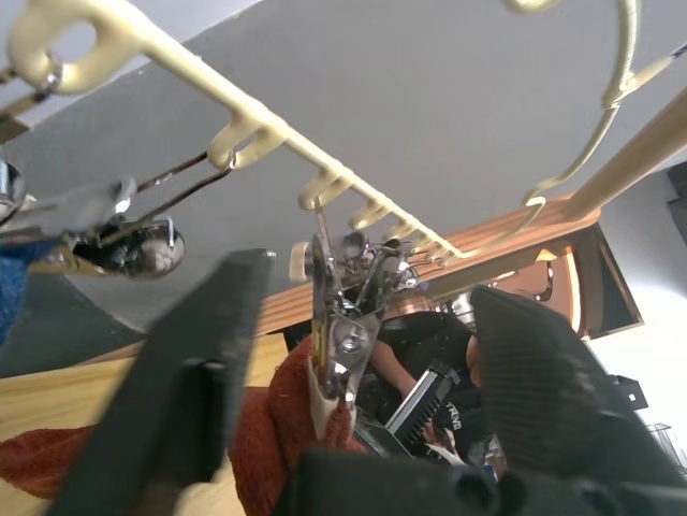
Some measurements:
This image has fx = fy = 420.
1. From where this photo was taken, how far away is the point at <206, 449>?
7 centimetres.
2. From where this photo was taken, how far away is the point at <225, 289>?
8 centimetres.
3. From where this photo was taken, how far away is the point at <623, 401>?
6 centimetres.
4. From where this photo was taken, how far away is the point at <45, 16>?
11 centimetres.
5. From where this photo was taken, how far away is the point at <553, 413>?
7 centimetres.
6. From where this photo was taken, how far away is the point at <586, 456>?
6 centimetres.
